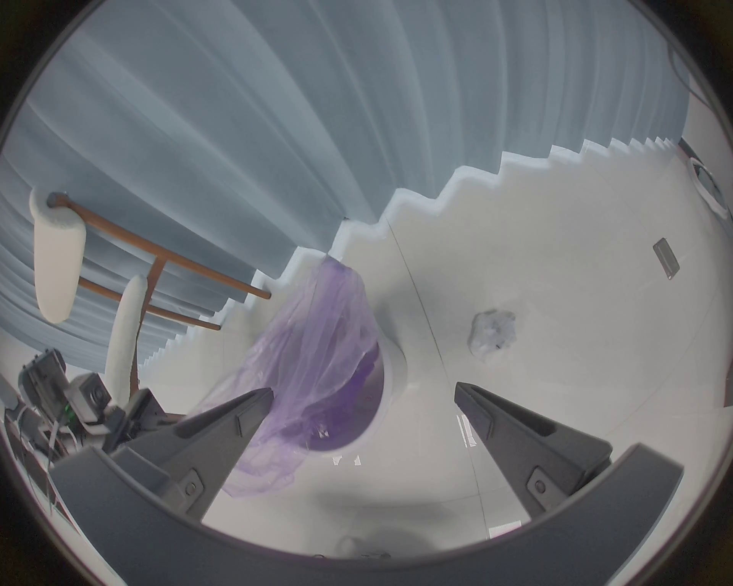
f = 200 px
Prompt: Is the camera more than 20 cm away from the point at (406, 413)? Write 1 for yes and 0 for no.
Response: 1

Prompt: Is the camera more than 90 cm away from the point at (466, 358)? Write 1 for yes and 0 for no.
Response: 0

Prompt: Is the camera more than 30 cm away from the point at (427, 216)? Write 1 for yes and 0 for no.
Response: 1

Prompt: Is the camera more than 20 cm away from the point at (205, 269)? Write 1 for yes and 0 for no.
Response: 1

